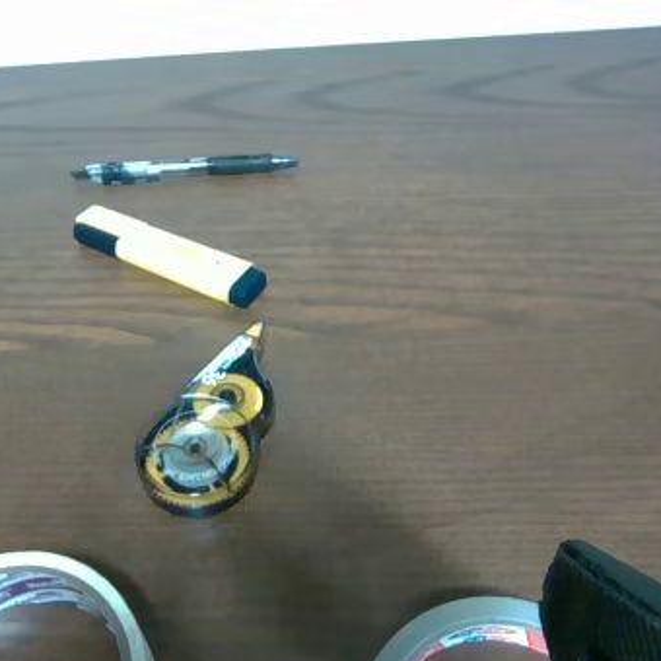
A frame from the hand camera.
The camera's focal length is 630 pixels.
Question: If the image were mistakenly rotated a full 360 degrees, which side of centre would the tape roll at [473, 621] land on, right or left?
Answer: right

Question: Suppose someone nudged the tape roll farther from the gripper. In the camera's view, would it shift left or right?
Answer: right

